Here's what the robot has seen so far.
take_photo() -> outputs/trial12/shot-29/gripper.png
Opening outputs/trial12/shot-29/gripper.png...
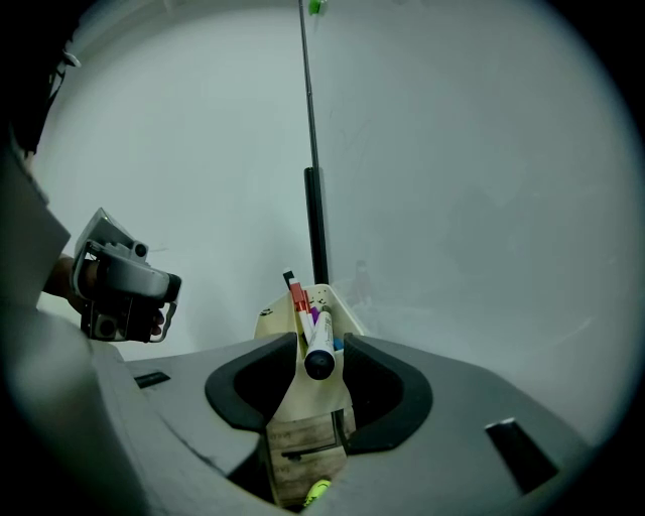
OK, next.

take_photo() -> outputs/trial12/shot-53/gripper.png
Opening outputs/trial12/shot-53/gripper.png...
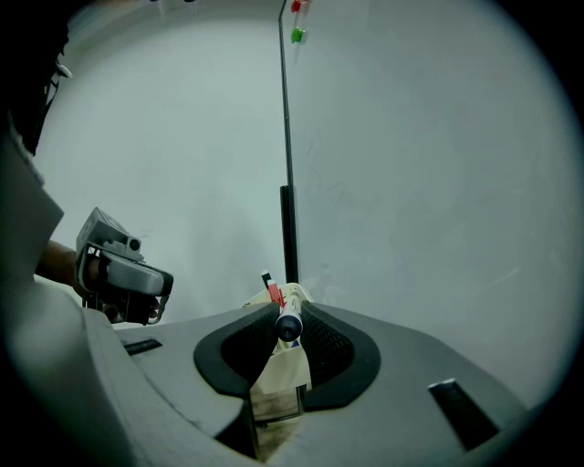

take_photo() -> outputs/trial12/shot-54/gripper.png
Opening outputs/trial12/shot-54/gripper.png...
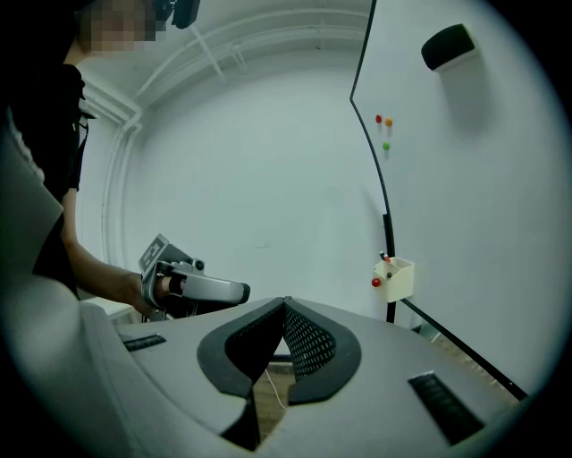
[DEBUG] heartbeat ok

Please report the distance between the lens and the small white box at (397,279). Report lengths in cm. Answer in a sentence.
The estimated depth of the small white box at (397,279) from the camera is 32.1 cm.
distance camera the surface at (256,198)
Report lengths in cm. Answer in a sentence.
From the viewpoint of this photo, the surface at (256,198) is 94.4 cm away.
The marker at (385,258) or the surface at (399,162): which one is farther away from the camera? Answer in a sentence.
Ranking the marker at (385,258) and the surface at (399,162) by depth, the farther comes out as the marker at (385,258).
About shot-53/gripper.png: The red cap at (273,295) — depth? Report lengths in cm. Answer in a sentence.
Relative to the camera, the red cap at (273,295) sits at a depth of 19.6 cm.
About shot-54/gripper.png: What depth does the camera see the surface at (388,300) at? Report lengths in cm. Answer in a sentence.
The distance between the camera and the surface at (388,300) comes out to 32.7 cm.
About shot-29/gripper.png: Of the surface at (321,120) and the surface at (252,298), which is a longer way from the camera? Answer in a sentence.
Between the surface at (321,120) and the surface at (252,298), the more distant from the lens is the surface at (252,298).
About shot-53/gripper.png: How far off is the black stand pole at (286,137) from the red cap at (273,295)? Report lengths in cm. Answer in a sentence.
The segment joining the red cap at (273,295) and the black stand pole at (286,137) has a length of 25.4 cm.
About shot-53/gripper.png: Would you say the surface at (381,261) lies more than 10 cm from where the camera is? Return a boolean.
False
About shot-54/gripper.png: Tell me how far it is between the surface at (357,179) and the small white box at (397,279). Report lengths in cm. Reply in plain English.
Straight-line distance, the surface at (357,179) to the small white box at (397,279): 76.6 cm.
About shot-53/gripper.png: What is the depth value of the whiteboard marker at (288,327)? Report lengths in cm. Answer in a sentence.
The camera sees the whiteboard marker at (288,327) at a depth of 8.4 cm.
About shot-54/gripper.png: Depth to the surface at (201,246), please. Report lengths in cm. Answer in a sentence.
Seen from the camera, the surface at (201,246) lies at a depth of 97.6 cm.
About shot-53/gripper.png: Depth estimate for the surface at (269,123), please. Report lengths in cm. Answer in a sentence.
In camera coordinates, the surface at (269,123) has a depth of 57.9 cm.
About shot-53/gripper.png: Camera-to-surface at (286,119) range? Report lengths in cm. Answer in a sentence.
The distance from the camera to the surface at (286,119) is 19.6 cm.
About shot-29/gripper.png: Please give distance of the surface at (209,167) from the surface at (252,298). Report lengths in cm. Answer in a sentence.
The distance from the surface at (209,167) to the surface at (252,298) is 57.8 cm.
